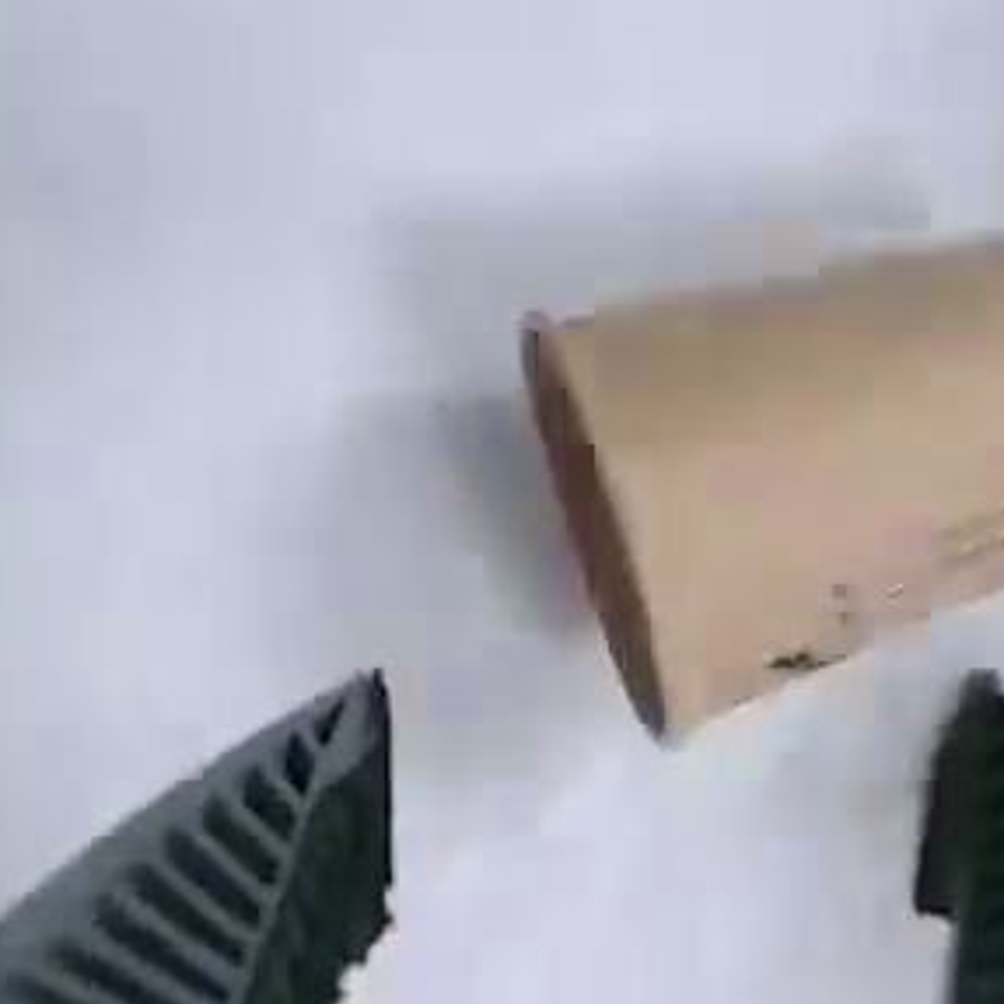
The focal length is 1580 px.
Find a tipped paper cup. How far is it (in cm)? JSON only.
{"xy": [851, 463], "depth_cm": 23.2}
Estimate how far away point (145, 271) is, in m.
0.321
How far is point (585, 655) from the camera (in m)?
0.298
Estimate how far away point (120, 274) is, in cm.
32.1
